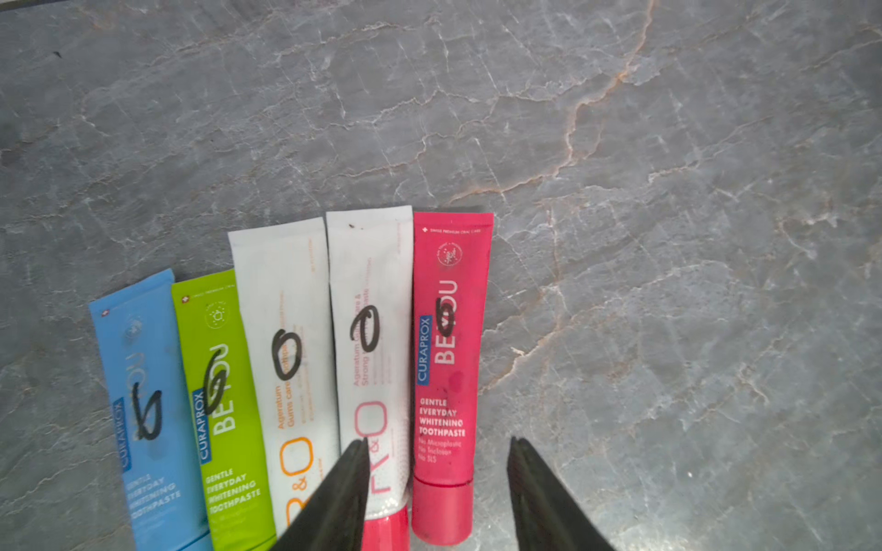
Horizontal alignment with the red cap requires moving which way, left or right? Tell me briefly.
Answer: Hmm, left.
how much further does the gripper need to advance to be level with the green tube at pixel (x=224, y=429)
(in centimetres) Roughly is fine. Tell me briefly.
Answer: About 4 centimetres along the axis.
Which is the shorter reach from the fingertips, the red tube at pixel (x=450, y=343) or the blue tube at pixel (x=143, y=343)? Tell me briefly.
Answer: The nearer one: the red tube.
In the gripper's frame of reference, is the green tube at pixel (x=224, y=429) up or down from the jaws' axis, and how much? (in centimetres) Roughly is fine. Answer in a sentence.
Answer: Go 4 centimetres down.
